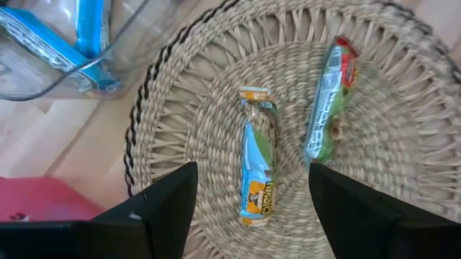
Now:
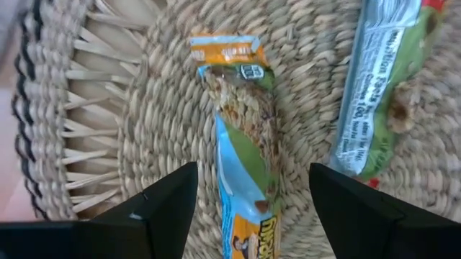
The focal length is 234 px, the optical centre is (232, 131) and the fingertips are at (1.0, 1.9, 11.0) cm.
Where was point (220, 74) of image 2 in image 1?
[252, 104]
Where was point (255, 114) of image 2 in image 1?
[267, 124]
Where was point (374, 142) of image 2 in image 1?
[323, 142]
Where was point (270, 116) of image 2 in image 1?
[274, 127]
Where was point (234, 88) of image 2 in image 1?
[258, 111]
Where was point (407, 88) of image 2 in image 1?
[337, 118]
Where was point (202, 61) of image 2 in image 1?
[243, 97]
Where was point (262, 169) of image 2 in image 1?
[269, 153]
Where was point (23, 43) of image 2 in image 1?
[146, 80]
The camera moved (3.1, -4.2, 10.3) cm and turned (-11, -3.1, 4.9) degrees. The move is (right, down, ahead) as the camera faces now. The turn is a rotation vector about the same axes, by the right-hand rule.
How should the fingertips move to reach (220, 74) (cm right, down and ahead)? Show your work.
Match in image 1: (252, 104)
Lens distortion: small
Without the rotation = (252, 104) rotated by (11, 3.1, -4.9) degrees = (261, 54)
Disparity in x = 261 - 220 = 41 px
Pixels from centre = 261 - 232 = 29 px
Depth = (focal length * move right - pixels from centre * move ahead) / disparity = (234 * 3.1 - 29 * 10.3) / 41 = (725.4 - 298.7) / 41 = 426.7 / 41 = 10.4 cm
Right of the camera = (x - centre x) * depth / focal length = (220 - 232) * 10.4 / 234 = -0.5 cm
Down from the camera = (y - centre y) * depth / focal length = (74 - 131) * 10.4 / 234 = -2.5 cm
From the fingertips = (right, down, depth) - fingertips = (-0.5, -2.5, 10.4) - (1.0, 1.9, 11.0) = (-1.5, -4.4, -0.6) cm
Would the fingertips close on that exact spot? no
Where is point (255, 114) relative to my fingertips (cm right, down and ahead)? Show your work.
Match in image 1: (267, 124)
Lens distortion: small
Without the rotation = (267, 124) rotated by (11, 3.1, -4.9) degrees = (278, 74)
Disparity in y = 74 - 114 = -40 px
Pixels from centre = 74 - 131 = -57 px
Depth = (focal length * move down - pixels from centre * move ahead) / disparity = (234 * (-4.2) - (-57) * 10.3) / (-40) = (-982.8 - (-587.1)) / (-40) = -395.7 / (-40) = 9.9 cm
Right of the camera = (x - centre x) * depth / focal length = (255 - 232) * 9.9 / 234 = 1.0 cm
Down from the camera = (y - centre y) * depth / focal length = (114 - 131) * 9.9 / 234 = -0.7 cm
From the fingertips = (right, down, depth) - fingertips = (1.0, -0.7, 9.9) - (1.0, 1.9, 11.0) = (0.0, -2.6, -1.1) cm
Would the fingertips close on that exact spot? no
